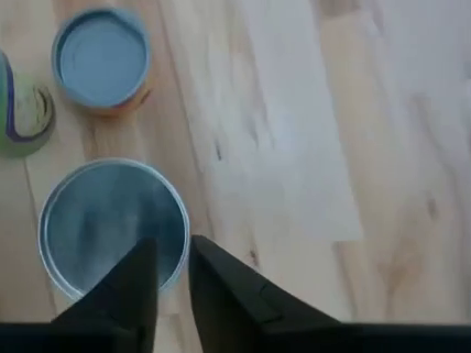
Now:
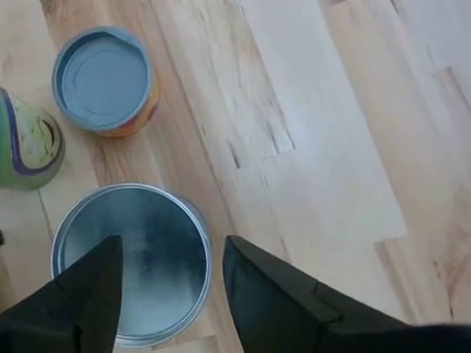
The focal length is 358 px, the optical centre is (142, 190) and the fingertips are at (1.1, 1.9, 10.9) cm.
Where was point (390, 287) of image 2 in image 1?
[341, 285]
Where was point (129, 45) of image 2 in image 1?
[131, 28]
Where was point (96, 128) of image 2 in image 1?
[89, 105]
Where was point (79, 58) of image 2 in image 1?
[81, 34]
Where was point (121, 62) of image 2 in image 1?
[121, 43]
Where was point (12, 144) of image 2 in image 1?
[8, 110]
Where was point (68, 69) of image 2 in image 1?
[69, 43]
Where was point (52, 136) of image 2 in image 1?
[45, 107]
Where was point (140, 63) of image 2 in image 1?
[140, 47]
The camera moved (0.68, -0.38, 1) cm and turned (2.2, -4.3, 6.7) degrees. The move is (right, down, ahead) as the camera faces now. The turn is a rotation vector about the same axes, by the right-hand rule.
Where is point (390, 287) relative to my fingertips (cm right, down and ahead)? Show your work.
Match in image 1: (341, 285)
Lens distortion: small
Corrected for the turn = (341, 285) rotated by (-2.2, 4.3, -6.7) degrees = (391, 278)
Disparity in y = 278 - 287 = -9 px, too small to triangulate
Estimated depth ≈ 21.3 cm
Right of the camera ≈ 15.0 cm
Down from the camera ≈ 5.9 cm
Offset = (right, down, depth) - fingertips = (15.0, 5.9, 21.3) - (1.1, 1.9, 10.9) = (13.9, 4.0, 10.4) cm
Between the fingers? no
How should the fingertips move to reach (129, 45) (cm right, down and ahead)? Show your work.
Match in image 1: (131, 28)
Lens distortion: small
Corrected for the turn = (131, 28) rotated by (-2.2, 4.3, -6.7) degrees = (140, 45)
Disparity in x = 140 - 129 = 11 px
Pixels from centre = 140 - 142 = -2 px
Depth = (focal length × move right - pixels from centre × move ahead) / disparity = (358 × 0.68 - (-2) × 1) / 11 = (243.44 - (-2)) / 11 = 245.44 / 11 = 22.3 cm
Right of the camera = (x - centre x) × depth / focal length = (129 - 142) × 22.3 / 358 = -0.8 cm
Down from the camera = (y - centre y) × depth / focal length = (45 - 190) × 22.3 / 358 = -9.0 cm
Offset = (right, down, depth) - fingertips = (-0.8, -9.0, 22.3) - (1.1, 1.9, 10.9) = (-1.9, -10.9, 11.4) cm
Between the fingers? no
